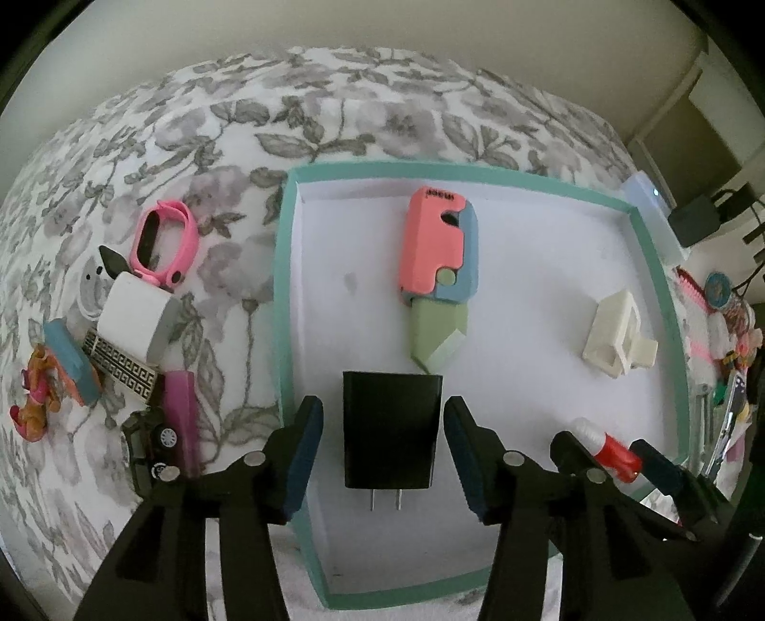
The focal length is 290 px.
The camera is 15 centimetres above the table.
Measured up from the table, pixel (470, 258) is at 2 centimetres.
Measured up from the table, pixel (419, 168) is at 3 centimetres.
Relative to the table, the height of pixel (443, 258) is 2 centimetres.
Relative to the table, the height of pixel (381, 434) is 3 centimetres.
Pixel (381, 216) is 0 centimetres above the table.
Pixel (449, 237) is 2 centimetres above the table.
